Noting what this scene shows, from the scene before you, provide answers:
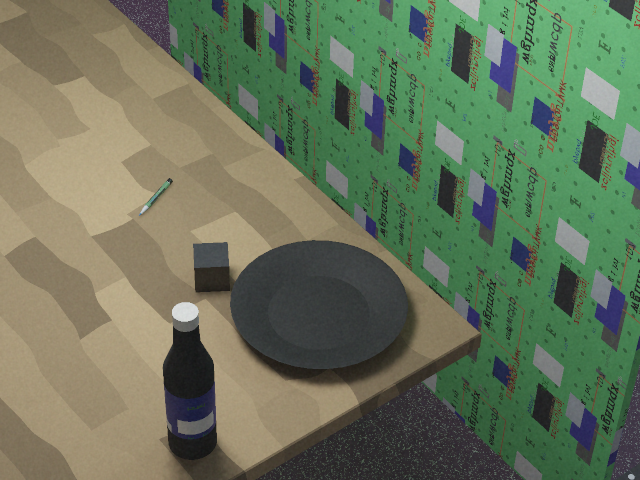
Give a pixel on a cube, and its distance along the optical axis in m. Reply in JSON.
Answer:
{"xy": [211, 267], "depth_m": 2.014}

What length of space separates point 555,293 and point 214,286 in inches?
25.77

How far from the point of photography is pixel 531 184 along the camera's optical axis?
236.2 cm

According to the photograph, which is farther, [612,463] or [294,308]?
[612,463]

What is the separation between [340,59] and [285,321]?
79.8 cm

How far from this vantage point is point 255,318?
1.998 metres

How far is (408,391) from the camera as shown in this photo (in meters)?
2.911

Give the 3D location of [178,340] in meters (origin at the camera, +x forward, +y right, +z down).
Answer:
(1.716, -0.161, 0.114)

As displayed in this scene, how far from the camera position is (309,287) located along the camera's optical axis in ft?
6.727

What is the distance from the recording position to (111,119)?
230.5 cm

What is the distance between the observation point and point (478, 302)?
2.636 metres

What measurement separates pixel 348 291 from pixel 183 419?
35.7cm

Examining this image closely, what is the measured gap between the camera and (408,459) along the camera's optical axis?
2792 mm

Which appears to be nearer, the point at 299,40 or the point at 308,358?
the point at 308,358

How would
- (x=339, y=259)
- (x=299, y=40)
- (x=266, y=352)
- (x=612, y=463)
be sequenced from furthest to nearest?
(x=299, y=40), (x=612, y=463), (x=339, y=259), (x=266, y=352)

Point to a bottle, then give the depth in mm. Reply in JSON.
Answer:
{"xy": [189, 388], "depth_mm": 1748}

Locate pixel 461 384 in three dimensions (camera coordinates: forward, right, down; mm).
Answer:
(2806, 263, 269)

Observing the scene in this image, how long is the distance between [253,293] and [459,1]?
1.986 feet

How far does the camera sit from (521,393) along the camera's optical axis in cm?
264.6
